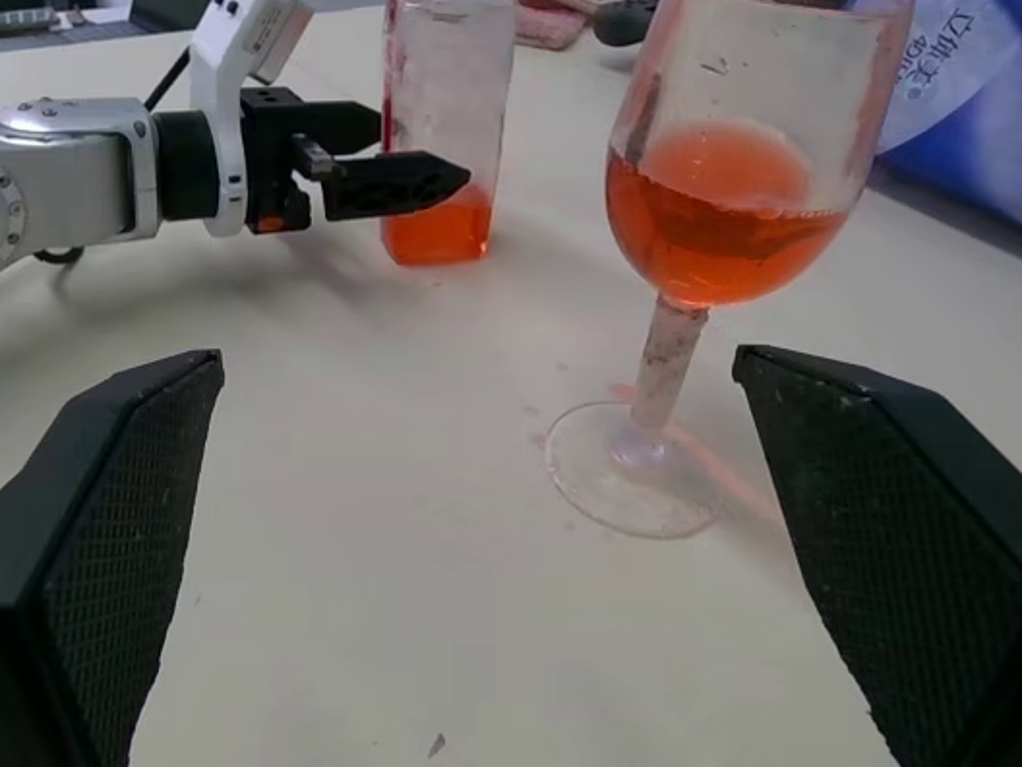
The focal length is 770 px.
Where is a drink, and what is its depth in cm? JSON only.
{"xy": [713, 223], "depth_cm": 20.3}
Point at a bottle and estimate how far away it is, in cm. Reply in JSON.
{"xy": [450, 26], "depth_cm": 33.0}
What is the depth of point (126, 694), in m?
0.071
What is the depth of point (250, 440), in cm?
28.6
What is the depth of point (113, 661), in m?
0.068
